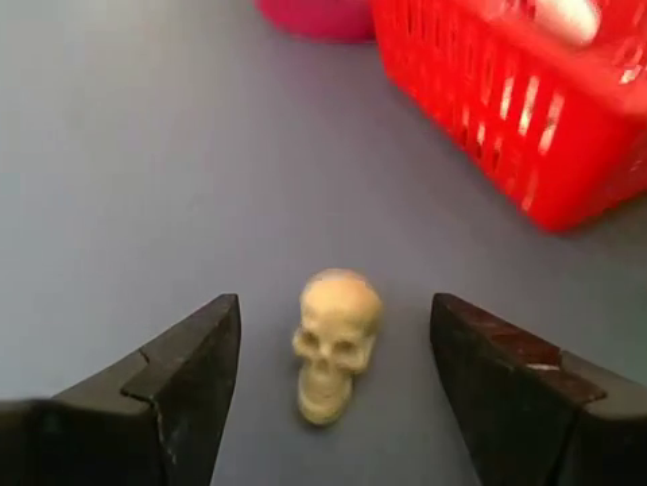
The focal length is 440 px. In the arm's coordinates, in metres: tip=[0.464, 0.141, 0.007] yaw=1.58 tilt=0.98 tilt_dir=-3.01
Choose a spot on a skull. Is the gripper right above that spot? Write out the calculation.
Skull: at (341, 304)
Going straight down, the gripper lands at: (343, 319)
Offset right in the picture ≈ 0.001 m
Offset up in the picture ≈ -0.001 m
Picture right, in the arm's axes = (cos(yaw), sin(yaw)) = (cos(1.58), sin(1.58)) = (-0.009, 1.000)
Picture up, in the arm's axes = (-sin(yaw), cos(yaw)) = (-1.000, -0.009)
Move = offset right × picture right + offset up × picture up = 0.001 × (-0.009, 1.000) + (-0.001) × (-1.000, -0.009) = (0.001, 0.001) m
Goal = tip + move = (0.464, 0.141) + (0.001, 0.001) = (0.465, 0.142) m
Length of the move = √(0.001² + 0.001²) = 0.001 m
Lined up (within 0.02 m)? 0.001 < 0.02, so yes
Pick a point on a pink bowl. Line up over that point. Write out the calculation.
Pink bowl: at (320, 24)
Going straight down, the gripper lands at: (343, 319)
Offset right in the picture ≈ -0.002 m
Offset up in the picture ≈ 0.128 m
Picture right, in the arm's axes = (cos(yaw), sin(yaw)) = (cos(1.58), sin(1.58)) = (-0.009, 1.000)
Picture up, in the arm's axes = (-sin(yaw), cos(yaw)) = (-1.000, -0.009)
Move = offset right × picture right + offset up × picture up = -0.002 × (-0.009, 1.000) + 0.128 × (-1.000, -0.009) = (-0.128, -0.003) m
Goal = tip + move = (0.464, 0.141) + (-0.128, -0.003) = (0.336, 0.138) m
Length of the move = √((-0.128)² + (-0.003)²) = 0.128 m
Lined up already (within 0.02 m)? 0.128 ≥ 0.02, so no
